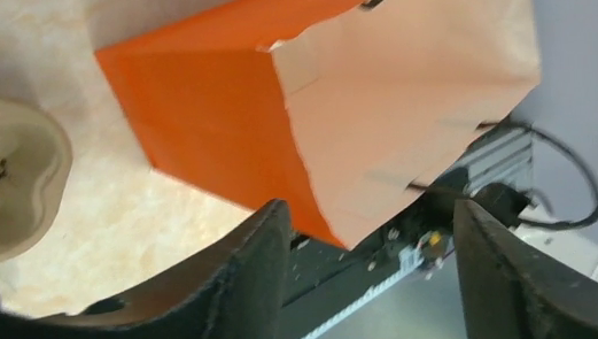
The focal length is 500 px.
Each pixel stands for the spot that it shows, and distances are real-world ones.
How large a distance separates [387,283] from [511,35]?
43.2 centimetres

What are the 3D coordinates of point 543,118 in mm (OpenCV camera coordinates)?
(448, -92, 853)

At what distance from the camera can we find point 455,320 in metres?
0.819

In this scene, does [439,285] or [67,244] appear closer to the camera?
[67,244]

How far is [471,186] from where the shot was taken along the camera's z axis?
791 mm

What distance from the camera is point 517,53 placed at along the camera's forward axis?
14.04 inches

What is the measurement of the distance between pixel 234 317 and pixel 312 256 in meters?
0.519

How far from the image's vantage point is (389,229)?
67.3 centimetres

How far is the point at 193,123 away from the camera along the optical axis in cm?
33.7

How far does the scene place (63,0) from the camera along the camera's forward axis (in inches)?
15.91

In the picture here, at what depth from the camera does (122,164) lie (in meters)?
0.455

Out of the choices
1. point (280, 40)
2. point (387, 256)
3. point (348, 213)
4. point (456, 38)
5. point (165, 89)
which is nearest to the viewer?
point (280, 40)

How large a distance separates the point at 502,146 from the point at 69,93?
0.673 metres

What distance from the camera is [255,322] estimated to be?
10.9cm

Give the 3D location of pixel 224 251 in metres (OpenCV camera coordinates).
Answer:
(-0.015, 0.016, 0.105)

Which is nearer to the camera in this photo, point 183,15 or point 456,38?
point 456,38

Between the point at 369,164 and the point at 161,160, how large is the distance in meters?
0.193

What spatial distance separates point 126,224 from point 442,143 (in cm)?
29.4

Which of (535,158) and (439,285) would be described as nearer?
(439,285)

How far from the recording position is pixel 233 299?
0.091 m

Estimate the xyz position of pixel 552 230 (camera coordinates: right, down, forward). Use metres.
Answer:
(0.303, 0.074, 0.560)

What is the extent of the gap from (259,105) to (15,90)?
24.4 centimetres

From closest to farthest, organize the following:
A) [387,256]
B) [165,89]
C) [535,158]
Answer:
1. [165,89]
2. [387,256]
3. [535,158]
